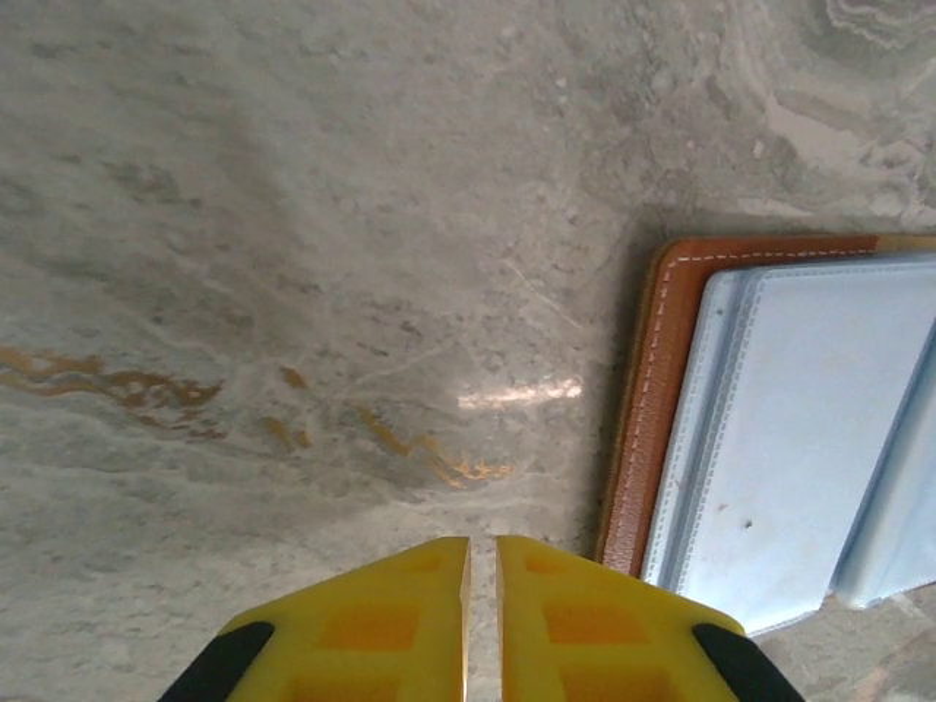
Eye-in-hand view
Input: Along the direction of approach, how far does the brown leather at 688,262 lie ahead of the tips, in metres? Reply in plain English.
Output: Measured along the approach axis, the fingertips are short of the brown leather at 688,262 by 0.024 metres.
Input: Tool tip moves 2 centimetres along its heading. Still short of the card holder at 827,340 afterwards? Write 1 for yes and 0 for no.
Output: 1
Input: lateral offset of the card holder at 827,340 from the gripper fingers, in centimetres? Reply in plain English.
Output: The lateral move that lines the hand up with the card holder at 827,340 is 6.7 centimetres to the right.
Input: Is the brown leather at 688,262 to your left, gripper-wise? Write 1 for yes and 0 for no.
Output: 0
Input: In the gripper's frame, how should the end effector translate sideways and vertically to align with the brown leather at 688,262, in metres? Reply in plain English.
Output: The in-plane displacement from the gripper axis to the brown leather at 688,262 amounts to 0.034 metres to the right and 0.044 metres up.
